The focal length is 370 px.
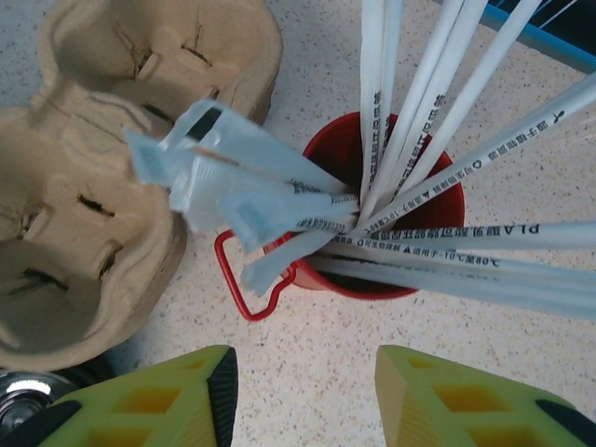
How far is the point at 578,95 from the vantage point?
14.9 cm

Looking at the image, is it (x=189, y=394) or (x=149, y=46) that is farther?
(x=149, y=46)

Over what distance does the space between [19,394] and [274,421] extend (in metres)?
0.159

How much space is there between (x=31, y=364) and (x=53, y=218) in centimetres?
7.9

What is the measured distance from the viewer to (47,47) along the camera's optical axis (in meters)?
0.167

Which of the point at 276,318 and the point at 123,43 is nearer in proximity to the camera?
the point at 123,43

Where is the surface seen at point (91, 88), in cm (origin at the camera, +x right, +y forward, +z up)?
(-10.6, 18.5, 7.1)

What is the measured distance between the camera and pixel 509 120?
350 mm

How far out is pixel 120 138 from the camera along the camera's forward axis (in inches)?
6.55

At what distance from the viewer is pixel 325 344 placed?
28.1 cm

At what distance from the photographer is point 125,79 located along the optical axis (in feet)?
0.680

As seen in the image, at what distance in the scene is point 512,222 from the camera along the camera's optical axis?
334 millimetres

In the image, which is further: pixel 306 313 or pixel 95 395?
pixel 306 313

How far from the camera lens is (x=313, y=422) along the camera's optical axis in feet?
0.890

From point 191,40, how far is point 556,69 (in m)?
0.369

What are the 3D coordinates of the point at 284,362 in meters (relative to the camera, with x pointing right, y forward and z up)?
(-0.011, 0.273, -0.101)

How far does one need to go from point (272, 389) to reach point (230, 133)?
227mm

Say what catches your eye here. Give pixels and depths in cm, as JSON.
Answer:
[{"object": "brown moulded carrier", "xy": [83, 177], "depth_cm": 17.6}]
